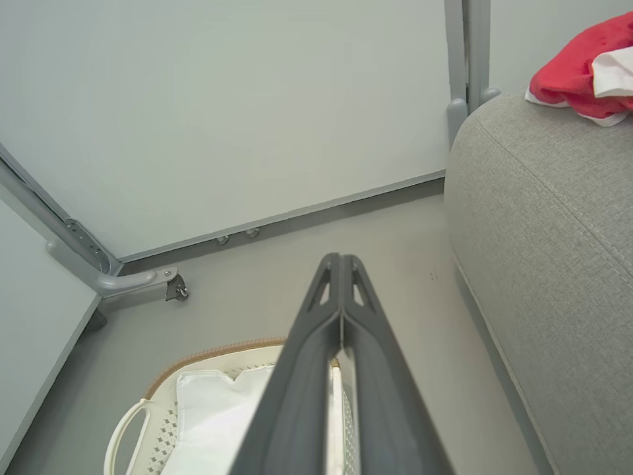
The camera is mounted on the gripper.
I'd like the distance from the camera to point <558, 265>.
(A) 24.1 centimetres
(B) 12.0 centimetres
(A) 24.1 centimetres
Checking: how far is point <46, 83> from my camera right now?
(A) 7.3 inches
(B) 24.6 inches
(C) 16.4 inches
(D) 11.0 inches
(B) 24.6 inches
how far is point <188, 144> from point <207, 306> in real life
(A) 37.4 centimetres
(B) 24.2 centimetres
(A) 37.4 centimetres
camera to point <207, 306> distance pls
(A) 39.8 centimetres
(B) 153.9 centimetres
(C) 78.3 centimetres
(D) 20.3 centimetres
(C) 78.3 centimetres
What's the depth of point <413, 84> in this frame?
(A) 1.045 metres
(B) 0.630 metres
(B) 0.630 metres
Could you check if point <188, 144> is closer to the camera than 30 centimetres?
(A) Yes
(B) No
(B) No
